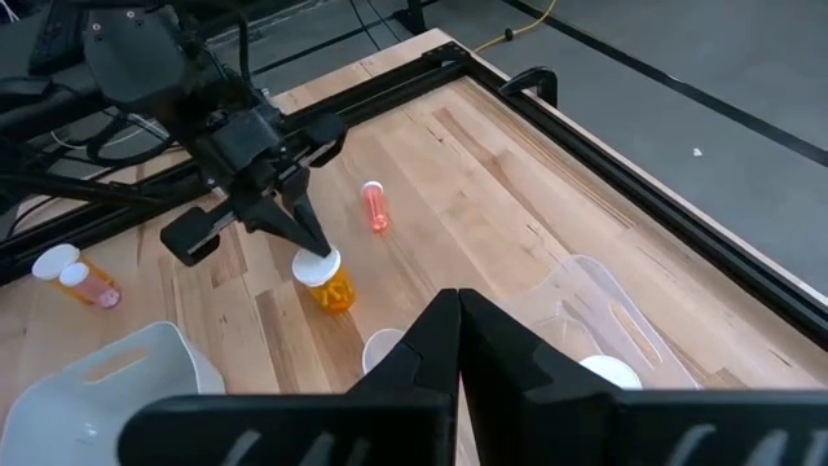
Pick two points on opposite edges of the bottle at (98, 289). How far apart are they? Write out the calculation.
Real span: about 6.6 cm
Edge pixels: (65, 269), (118, 302)
Span in the image = sqrt((118 - 65)^2 + (302 - 269)^2) = 62 px
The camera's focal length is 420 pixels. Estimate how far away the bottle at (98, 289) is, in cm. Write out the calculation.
Depth = focal length * real span / span in the image = 420 * 6.6 / 62 = 44.7 cm
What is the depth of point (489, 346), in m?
0.073
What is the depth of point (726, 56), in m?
2.038
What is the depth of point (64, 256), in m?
0.459
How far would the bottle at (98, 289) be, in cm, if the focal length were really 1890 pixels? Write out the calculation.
Depth = focal length * real span / span in the image = 1890 * 6.6 / 62 = 201.2 cm
